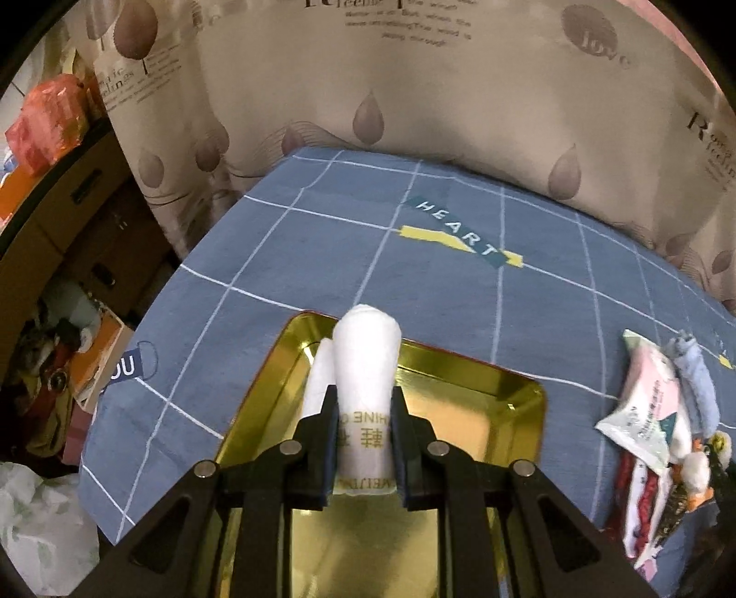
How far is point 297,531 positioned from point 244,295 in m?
0.206

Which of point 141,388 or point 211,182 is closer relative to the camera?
point 141,388

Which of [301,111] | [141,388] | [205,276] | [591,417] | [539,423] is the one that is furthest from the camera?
[301,111]

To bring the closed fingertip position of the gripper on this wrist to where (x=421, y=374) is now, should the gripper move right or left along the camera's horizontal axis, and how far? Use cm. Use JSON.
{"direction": "right", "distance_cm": 4.3}

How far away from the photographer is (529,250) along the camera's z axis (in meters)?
0.271

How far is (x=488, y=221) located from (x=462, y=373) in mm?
206

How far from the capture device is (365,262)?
0.266 m

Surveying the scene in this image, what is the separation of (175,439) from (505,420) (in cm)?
25.9

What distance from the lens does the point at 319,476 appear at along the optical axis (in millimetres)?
67

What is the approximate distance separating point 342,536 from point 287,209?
12.99 inches

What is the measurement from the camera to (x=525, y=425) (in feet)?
0.502

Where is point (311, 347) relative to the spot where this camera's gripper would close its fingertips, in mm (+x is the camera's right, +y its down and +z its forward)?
(-38, -12, 74)

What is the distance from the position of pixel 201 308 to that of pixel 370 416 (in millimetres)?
219

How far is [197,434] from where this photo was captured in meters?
0.183

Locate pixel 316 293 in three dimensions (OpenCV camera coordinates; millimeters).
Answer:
(-42, -21, 250)

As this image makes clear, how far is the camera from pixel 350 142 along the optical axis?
374 mm

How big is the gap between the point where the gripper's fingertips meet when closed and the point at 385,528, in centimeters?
10.6

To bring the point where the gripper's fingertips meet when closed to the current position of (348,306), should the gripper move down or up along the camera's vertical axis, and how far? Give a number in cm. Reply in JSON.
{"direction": "up", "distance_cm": 4.4}

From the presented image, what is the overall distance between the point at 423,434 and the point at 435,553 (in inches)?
5.24

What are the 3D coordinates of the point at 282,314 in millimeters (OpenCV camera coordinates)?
(-71, -2, 239)

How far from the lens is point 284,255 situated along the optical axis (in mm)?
274

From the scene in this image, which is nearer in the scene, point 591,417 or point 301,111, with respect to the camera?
point 591,417

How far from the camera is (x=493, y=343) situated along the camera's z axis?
216 millimetres

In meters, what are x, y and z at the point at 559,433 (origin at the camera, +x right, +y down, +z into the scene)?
(0.155, 0.092, 0.169)

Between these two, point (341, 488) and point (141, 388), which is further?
point (141, 388)

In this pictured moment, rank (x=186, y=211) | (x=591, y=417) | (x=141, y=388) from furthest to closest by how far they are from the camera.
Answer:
1. (x=186, y=211)
2. (x=141, y=388)
3. (x=591, y=417)

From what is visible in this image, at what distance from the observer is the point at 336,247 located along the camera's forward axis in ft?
0.912
